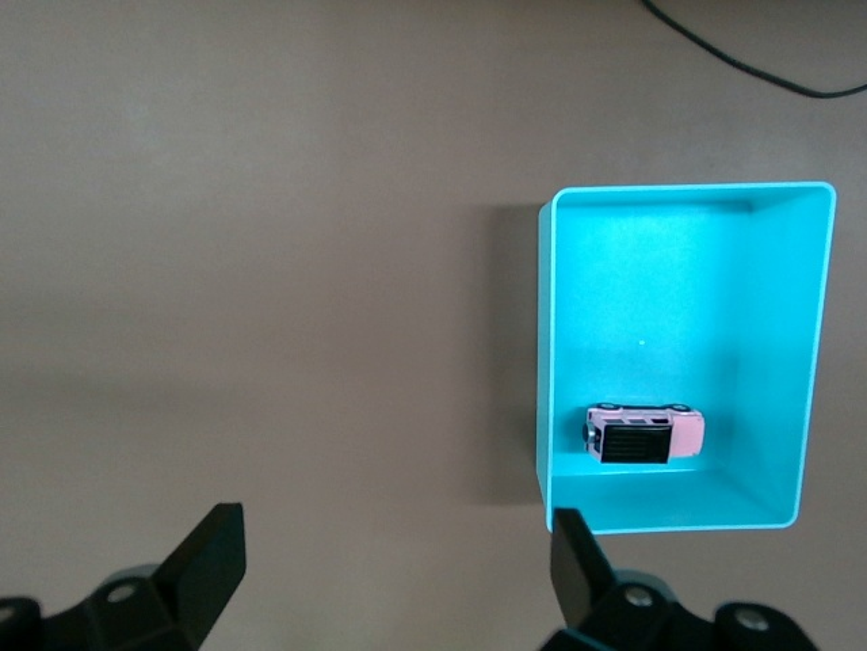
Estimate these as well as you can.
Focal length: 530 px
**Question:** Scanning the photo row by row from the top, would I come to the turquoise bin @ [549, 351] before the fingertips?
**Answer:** Yes.

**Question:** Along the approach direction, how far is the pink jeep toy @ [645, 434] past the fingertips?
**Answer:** 350 millimeters.

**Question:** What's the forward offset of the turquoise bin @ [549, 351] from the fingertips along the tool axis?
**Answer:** 307 millimeters.

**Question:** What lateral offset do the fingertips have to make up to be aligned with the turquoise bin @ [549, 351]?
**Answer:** Right: 114 millimeters.

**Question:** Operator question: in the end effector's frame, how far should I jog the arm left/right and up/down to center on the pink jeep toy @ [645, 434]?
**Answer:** Right: 223 millimeters and down: 89 millimeters.

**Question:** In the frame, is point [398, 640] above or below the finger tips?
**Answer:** Below.

